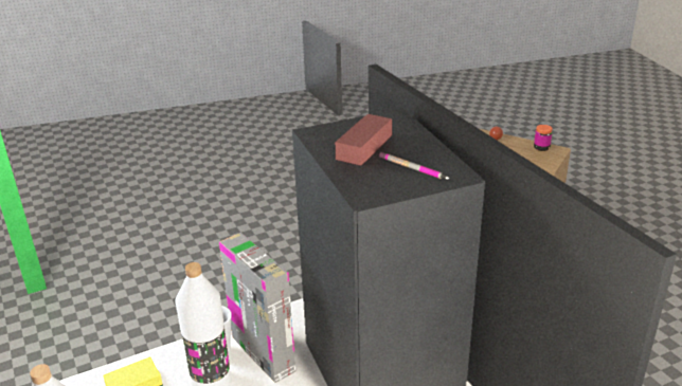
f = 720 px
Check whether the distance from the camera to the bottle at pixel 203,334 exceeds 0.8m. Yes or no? yes
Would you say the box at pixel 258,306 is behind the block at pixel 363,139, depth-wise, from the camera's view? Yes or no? yes
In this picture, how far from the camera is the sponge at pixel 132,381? 1.51m
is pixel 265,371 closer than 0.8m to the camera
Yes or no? no
